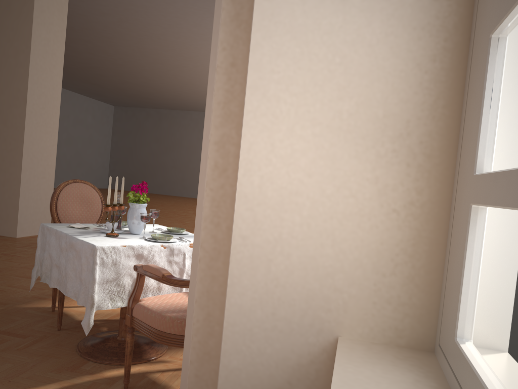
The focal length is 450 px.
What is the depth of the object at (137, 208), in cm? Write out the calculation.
Edge pixels: (138, 184), (138, 234)
Physical span ≈ 28.4 cm
Span in pixels = 234 - 184 = 50 px
Depth = focal length * physical span / span in pixels = 450 * 28.4 / 50 = 255.6 cm
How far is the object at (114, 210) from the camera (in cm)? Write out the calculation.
Edge pixels: (116, 176), (116, 237)
Physical span ≈ 32.0 cm
Span in pixels = 237 - 176 = 61 px
Depth = focal length * physical span / span in pixels = 450 * 32.0 / 61 = 236.1 cm
